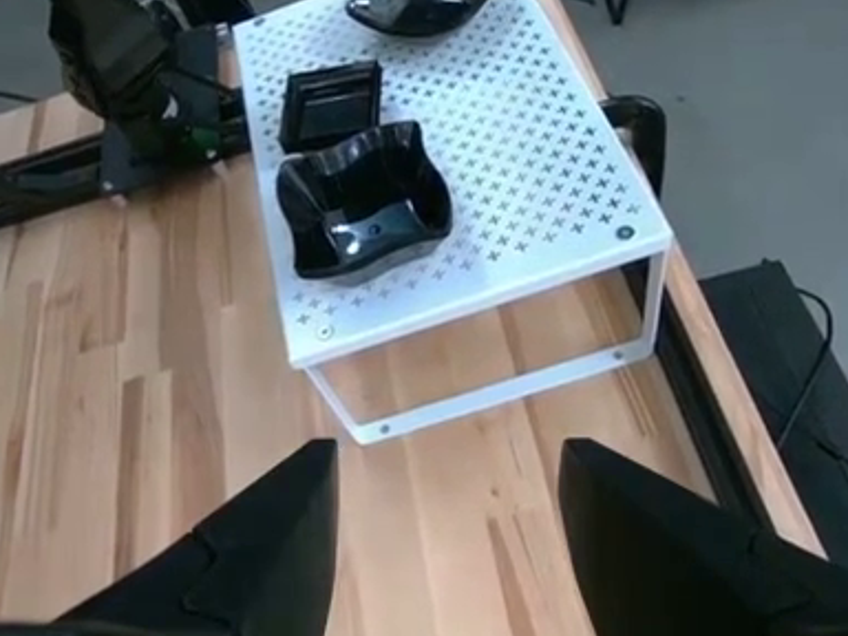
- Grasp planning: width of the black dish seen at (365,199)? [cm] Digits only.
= 8.7
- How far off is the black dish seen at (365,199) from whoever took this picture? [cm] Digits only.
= 42.9
